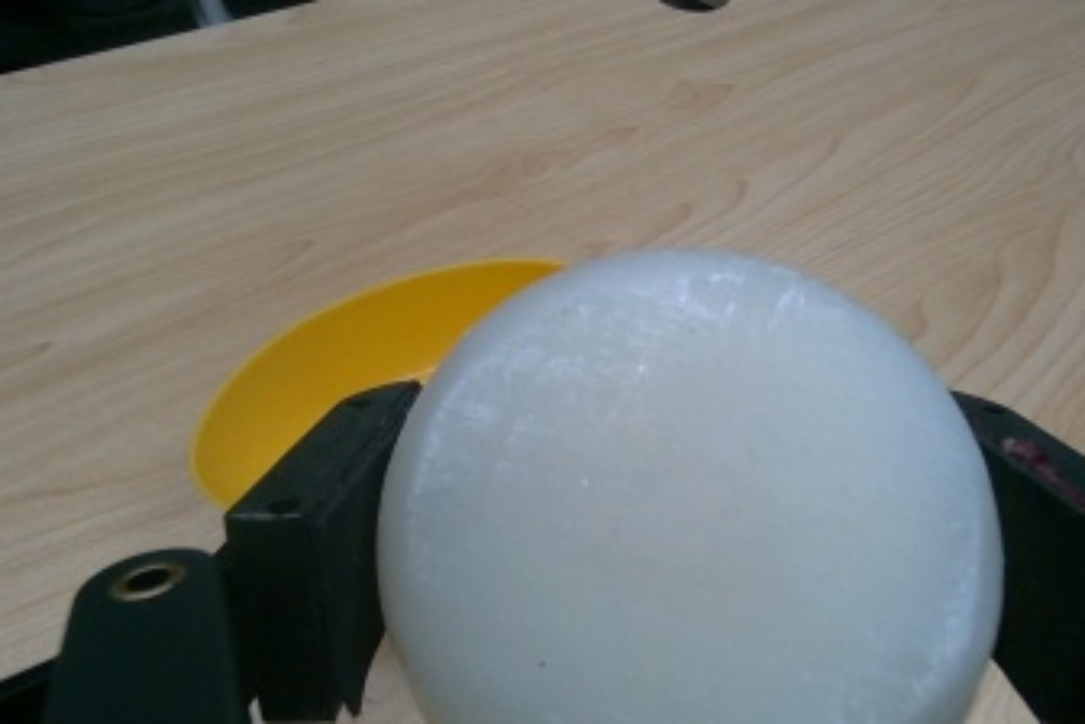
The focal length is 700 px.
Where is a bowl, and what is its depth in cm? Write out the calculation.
Location: (347, 353)
Opposite edges: (191, 462), (502, 259)
Apparent span = sqrt((502 - 191)^2 + (462 - 259)^2) = 371 px
Physical span: about 10.0 cm
Distance from the camera = focal length * physical span / apparent span = 700 * 10.0 / 371 = 18.9 cm
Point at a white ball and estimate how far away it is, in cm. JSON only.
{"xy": [686, 518], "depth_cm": 6.9}
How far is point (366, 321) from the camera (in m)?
0.203
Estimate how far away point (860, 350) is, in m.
0.076
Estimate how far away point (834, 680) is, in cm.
6.4
